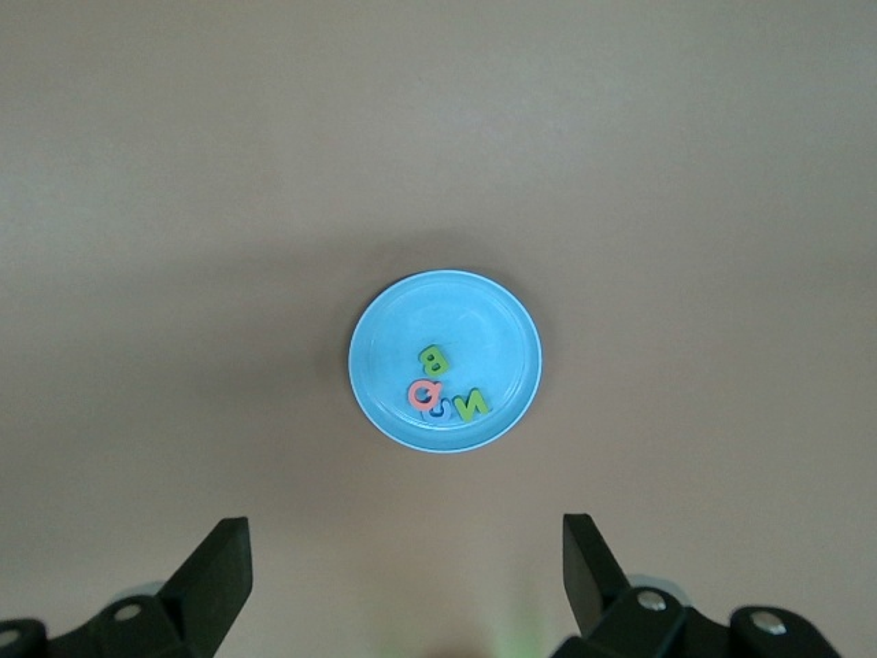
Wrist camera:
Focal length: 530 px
move to the blue plate at <391, 336> in tool frame	1 inch left, then 0 inches up, then 15 inches forward
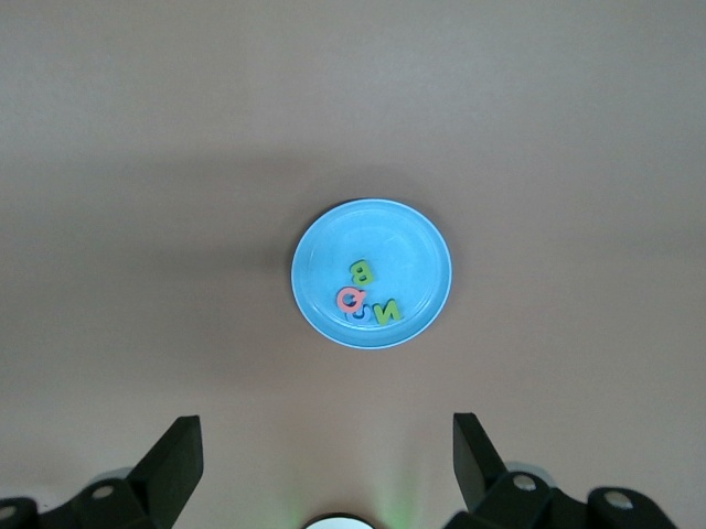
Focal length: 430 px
move to the blue plate at <408, 254> in tool frame	3 inches right, then 1 inch up, then 15 inches forward
